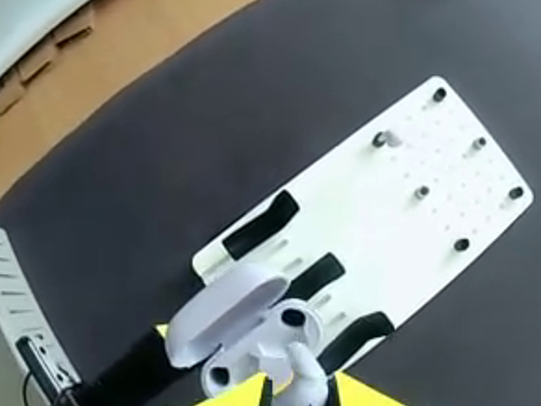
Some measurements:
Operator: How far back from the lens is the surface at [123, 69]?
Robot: About 48.8 inches.
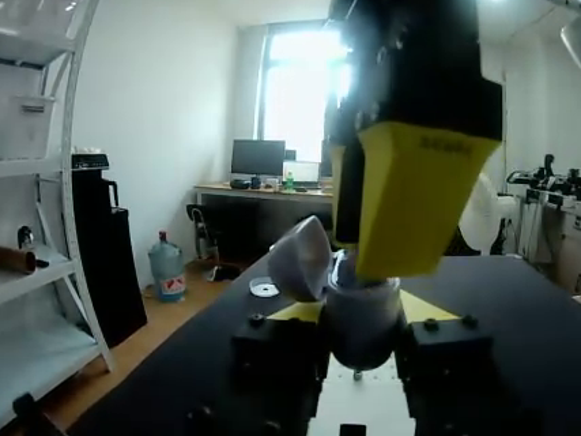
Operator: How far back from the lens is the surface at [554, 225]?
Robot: About 55.6 inches.
